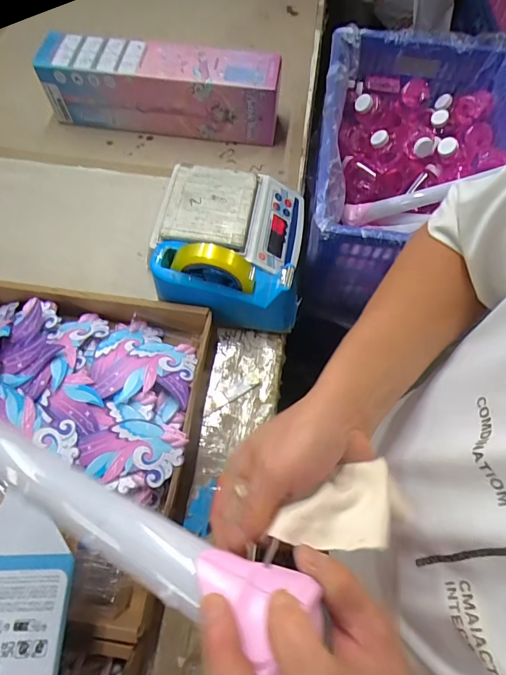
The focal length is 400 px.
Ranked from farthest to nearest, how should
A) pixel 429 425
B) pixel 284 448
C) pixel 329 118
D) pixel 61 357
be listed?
1. pixel 329 118
2. pixel 61 357
3. pixel 429 425
4. pixel 284 448

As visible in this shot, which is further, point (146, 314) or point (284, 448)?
point (146, 314)

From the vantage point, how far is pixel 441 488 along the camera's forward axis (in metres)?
0.251

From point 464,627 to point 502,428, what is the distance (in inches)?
4.46

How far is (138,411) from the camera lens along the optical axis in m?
0.498

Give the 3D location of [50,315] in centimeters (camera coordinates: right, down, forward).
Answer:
(-27.8, -3.0, 55.5)

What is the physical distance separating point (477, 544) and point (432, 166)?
0.779 meters

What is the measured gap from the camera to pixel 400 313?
0.296m

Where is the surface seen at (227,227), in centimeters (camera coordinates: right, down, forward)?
(-3.8, -16.2, 59.4)

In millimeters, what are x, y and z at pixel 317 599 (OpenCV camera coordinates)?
(30, 124, 191)

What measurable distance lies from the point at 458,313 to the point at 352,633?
0.728 feet

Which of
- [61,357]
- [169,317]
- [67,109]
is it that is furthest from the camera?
[67,109]

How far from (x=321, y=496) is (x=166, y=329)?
40.6 centimetres

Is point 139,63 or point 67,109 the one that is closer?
point 139,63

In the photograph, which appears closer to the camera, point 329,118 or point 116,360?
point 116,360

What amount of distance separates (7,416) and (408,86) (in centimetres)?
93.1

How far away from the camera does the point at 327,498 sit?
0.776 ft

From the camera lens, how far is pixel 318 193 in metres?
0.598

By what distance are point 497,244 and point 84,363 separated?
467mm

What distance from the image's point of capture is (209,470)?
516mm

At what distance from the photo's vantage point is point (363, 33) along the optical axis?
779 millimetres

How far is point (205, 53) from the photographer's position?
70.0 cm

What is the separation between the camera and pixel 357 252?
619mm
